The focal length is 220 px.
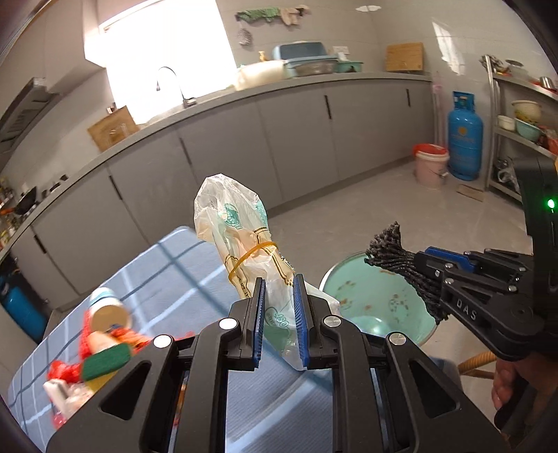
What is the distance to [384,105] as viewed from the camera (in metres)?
1.188

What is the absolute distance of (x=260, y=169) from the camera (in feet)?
3.741

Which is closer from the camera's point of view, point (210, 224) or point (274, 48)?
point (210, 224)

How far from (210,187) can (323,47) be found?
170.8 cm

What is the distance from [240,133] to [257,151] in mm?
134

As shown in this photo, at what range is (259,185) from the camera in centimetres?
118.4

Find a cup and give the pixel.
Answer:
[105,312]

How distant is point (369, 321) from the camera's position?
1.560 ft

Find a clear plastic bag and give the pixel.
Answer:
[241,244]

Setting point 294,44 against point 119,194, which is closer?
point 119,194

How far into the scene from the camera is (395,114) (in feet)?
4.098

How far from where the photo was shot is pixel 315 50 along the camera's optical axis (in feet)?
3.800

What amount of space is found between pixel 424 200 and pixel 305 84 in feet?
3.208

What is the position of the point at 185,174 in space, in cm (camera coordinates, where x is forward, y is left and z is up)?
(100.7, 46.2, 27.9)

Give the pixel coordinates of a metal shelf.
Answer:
[525, 141]

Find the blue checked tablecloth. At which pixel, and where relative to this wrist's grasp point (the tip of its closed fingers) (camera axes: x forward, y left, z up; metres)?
(167,268), offset (0.217, 0.194, -0.037)

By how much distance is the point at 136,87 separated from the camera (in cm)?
105.0

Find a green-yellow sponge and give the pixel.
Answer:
(105,362)

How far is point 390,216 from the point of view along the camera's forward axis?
1069 mm

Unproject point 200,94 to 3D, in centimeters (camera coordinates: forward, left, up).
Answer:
(126.4, 54.5, 96.9)

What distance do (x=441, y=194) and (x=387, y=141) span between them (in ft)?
1.810

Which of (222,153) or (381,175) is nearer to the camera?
(222,153)
